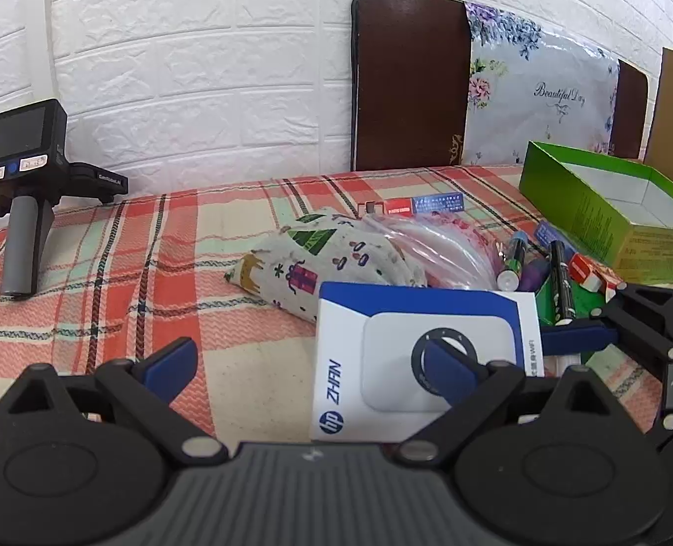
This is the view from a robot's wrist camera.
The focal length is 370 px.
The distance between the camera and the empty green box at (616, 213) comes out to 26 centimetres.
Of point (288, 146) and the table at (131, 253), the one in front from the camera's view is the table at (131, 253).
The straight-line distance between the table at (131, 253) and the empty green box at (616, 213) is 43 centimetres.
